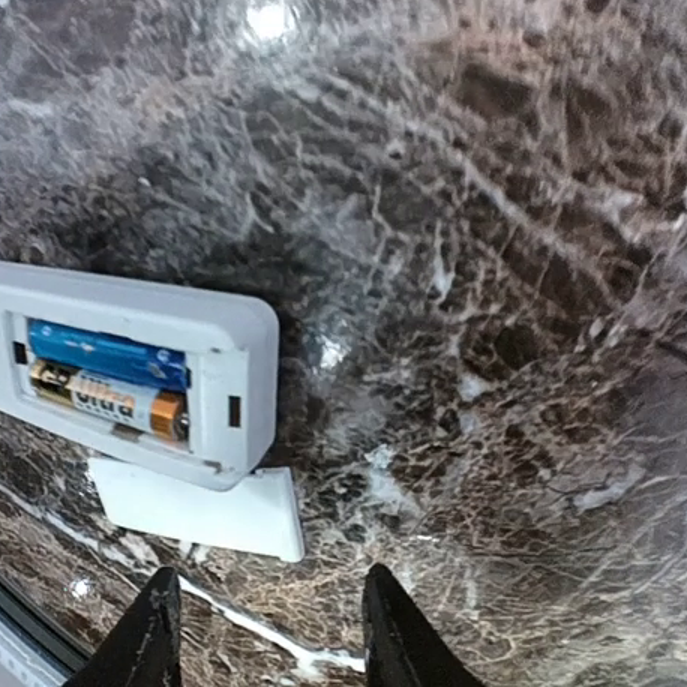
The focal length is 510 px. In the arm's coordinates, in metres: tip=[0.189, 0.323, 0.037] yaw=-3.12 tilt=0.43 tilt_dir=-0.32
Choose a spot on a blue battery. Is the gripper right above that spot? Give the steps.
Blue battery: pixel (111, 356)
Spot straight below the gripper: (313, 518)
Error right in the image: about -0.036 m
Error up in the image: about 0.043 m
Image right, in the arm's axes = (cos(yaw), sin(yaw)) = (cos(-3.12), sin(-3.12)) = (-1.000, -0.022)
Image up, in the arm's axes = (-sin(yaw), cos(yaw)) = (0.022, -1.000)
Move = error right * image right + error up * image up = -0.036 * (-1.000, -0.022) + 0.043 * (0.022, -1.000) = (0.037, -0.042) m
Goal = tip + move = (0.189, 0.323) + (0.037, -0.042) = (0.226, 0.281) m
Distance to move = sqrt(0.037^2 + (-0.042)^2) = 0.056 m
Lined up (within 0.02 m)? 0.056 >= 0.02, so no
